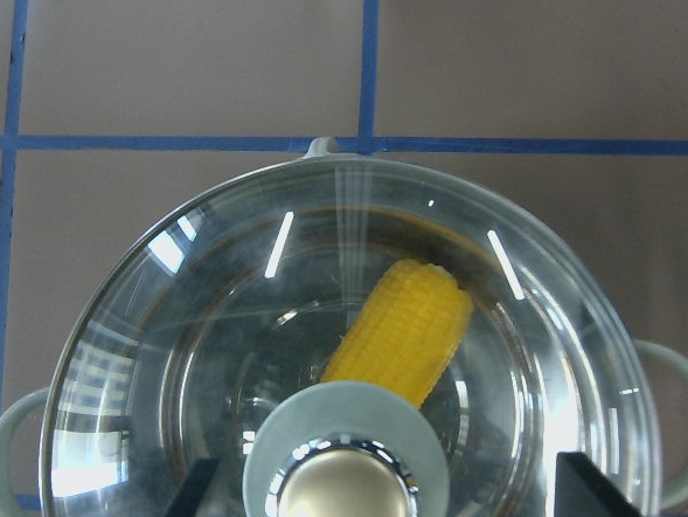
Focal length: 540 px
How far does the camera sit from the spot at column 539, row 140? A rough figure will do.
approximately 35 centimetres
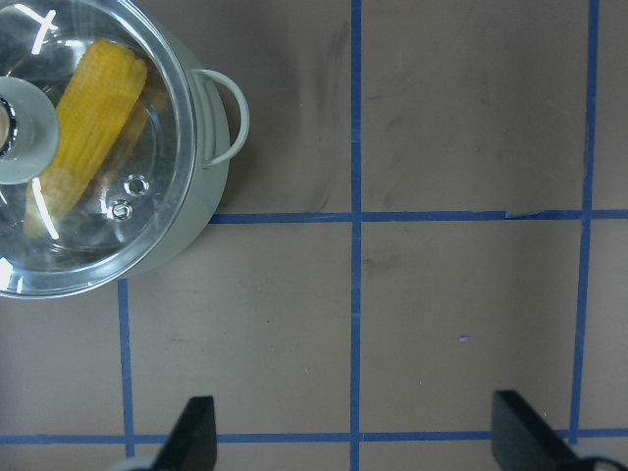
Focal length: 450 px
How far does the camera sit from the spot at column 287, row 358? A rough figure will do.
approximately 48 centimetres
